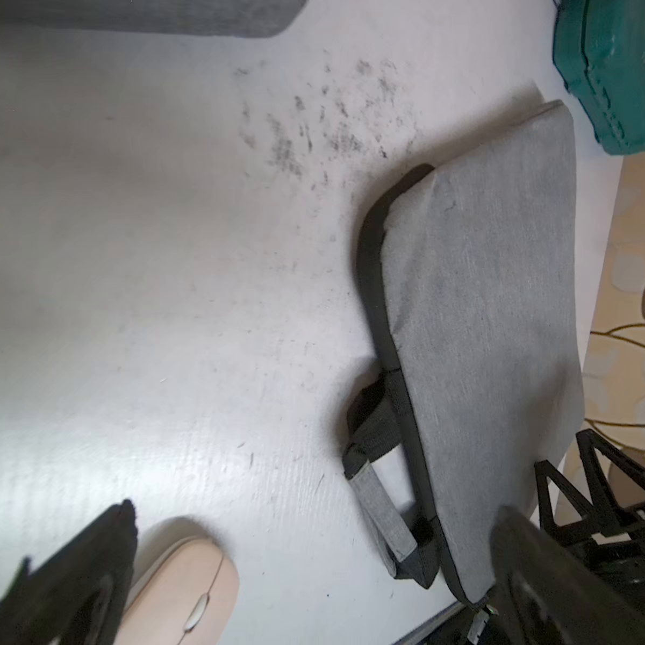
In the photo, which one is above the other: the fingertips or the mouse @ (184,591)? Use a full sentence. The fingertips appear above the mouse @ (184,591) in the photo.
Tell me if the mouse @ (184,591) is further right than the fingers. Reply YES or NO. NO.
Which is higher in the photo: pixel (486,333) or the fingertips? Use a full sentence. Pixel (486,333) is higher in the photo.
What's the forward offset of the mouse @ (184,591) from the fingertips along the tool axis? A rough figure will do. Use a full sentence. Along where the gripper points, the separation between its tips and the mouse @ (184,591) is 4 centimetres.
